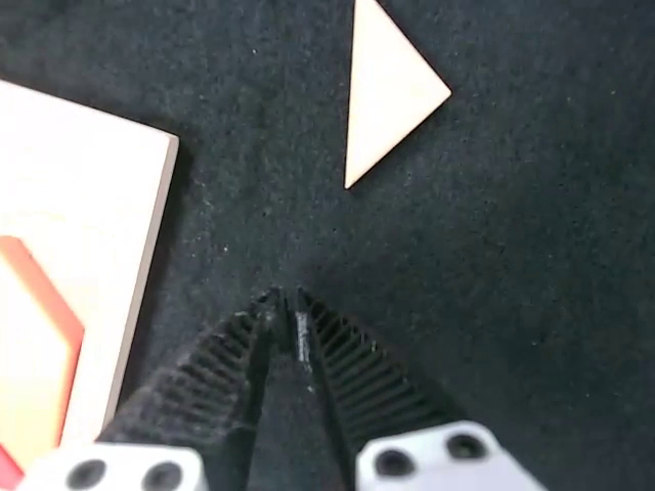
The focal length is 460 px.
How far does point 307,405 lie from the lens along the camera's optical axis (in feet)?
0.453

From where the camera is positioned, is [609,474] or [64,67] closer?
[64,67]

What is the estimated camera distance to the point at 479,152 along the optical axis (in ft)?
0.410

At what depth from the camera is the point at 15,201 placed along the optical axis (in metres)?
0.126

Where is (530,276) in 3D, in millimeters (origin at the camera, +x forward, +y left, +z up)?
(132, -59, -11)

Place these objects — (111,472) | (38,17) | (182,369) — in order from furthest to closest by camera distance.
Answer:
(38,17)
(182,369)
(111,472)

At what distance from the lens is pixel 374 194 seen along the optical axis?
0.416ft

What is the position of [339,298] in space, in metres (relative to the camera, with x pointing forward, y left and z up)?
(0.132, -0.005, -0.017)

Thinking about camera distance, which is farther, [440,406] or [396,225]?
[396,225]

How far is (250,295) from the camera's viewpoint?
13.1cm

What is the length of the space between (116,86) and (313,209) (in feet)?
0.196

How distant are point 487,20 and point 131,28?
90 millimetres

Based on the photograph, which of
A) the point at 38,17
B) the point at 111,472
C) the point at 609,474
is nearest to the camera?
the point at 111,472

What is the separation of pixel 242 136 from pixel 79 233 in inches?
2.04

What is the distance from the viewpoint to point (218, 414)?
0.279 ft

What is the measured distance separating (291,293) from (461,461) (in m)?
0.068

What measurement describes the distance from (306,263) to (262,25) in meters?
0.063

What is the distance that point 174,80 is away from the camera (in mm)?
120

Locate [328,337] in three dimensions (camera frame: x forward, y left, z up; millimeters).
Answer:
(110, -2, -23)

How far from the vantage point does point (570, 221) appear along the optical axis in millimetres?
129

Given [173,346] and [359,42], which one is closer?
[359,42]

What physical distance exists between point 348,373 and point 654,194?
10.0 cm

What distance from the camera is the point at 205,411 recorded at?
8.6cm
